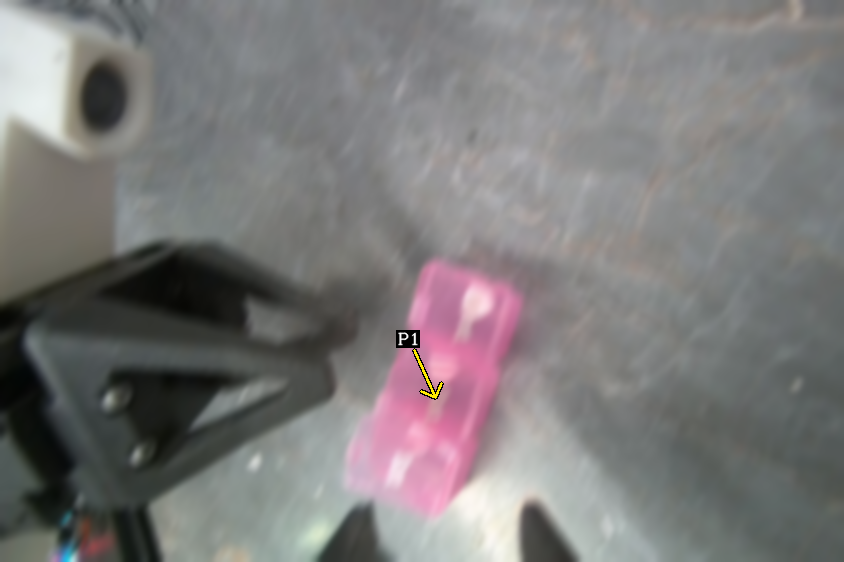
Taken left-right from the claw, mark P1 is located 5mm to the left.
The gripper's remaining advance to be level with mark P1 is 49mm.
